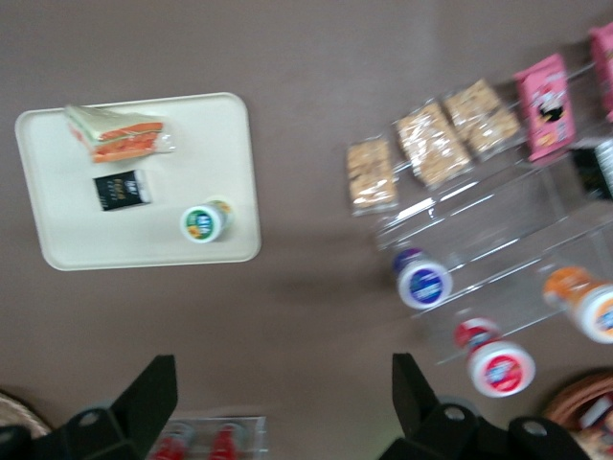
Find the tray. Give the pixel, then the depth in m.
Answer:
(57, 220), 0.623 m

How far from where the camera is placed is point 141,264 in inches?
24.75

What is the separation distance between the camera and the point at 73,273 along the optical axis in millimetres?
643

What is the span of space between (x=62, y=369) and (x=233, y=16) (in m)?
0.69

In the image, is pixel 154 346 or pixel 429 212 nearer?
pixel 429 212

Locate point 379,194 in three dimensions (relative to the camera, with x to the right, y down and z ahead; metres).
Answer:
(0.098, -0.052, 0.524)

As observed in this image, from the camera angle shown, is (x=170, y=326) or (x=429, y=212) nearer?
(x=429, y=212)

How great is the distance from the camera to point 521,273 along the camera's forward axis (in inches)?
23.04

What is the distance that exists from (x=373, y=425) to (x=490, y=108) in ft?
1.84

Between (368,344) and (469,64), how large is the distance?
0.47 m

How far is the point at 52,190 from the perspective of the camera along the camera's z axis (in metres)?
0.61

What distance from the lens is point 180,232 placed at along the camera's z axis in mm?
612

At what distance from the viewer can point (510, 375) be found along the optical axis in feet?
1.23

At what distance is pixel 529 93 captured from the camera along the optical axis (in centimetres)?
47.6

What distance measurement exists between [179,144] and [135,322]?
0.33 metres

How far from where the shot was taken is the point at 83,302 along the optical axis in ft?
2.14

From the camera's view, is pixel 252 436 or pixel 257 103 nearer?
pixel 257 103

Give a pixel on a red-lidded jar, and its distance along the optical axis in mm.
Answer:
(501, 366), 374 mm

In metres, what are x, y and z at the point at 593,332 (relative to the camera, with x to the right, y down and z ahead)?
(0.280, 0.100, 0.362)
